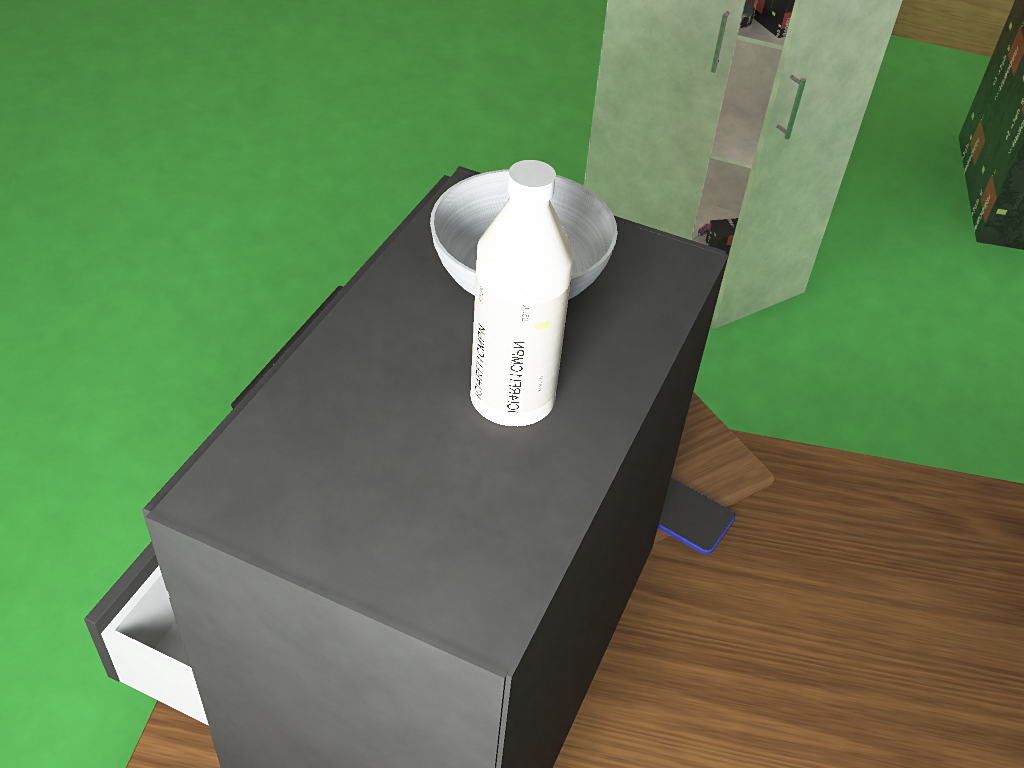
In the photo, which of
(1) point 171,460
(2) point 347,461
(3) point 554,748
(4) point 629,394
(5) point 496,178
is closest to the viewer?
(2) point 347,461

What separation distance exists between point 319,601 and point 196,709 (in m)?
0.341

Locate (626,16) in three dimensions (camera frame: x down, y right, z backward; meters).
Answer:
(-0.792, 0.247, -2.318)

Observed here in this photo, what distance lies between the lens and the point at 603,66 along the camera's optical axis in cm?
241.8

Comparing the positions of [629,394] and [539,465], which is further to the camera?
[629,394]

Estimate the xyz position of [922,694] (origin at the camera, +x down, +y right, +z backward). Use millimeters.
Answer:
(338, 447, -1173)

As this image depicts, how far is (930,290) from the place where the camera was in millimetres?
2669

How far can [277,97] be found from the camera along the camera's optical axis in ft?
10.186

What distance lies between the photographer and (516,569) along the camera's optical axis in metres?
0.717

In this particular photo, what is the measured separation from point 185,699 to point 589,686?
1.390 ft

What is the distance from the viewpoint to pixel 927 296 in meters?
2.652

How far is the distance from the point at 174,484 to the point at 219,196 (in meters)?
2.142

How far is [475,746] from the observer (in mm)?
740

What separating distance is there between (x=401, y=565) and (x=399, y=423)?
0.416ft

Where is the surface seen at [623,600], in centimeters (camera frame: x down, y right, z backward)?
(23.6, 12.2, -117.4)

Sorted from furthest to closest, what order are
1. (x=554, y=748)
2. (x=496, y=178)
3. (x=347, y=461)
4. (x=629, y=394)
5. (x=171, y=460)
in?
(x=171, y=460) > (x=554, y=748) > (x=496, y=178) > (x=629, y=394) > (x=347, y=461)

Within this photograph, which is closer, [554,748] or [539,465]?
[539,465]

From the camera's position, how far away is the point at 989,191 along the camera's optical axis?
2783mm

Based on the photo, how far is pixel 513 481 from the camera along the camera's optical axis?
769 millimetres

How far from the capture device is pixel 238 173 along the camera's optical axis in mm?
2837

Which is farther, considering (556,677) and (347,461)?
(556,677)

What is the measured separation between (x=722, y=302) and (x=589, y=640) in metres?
1.578

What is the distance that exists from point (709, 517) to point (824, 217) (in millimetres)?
1353
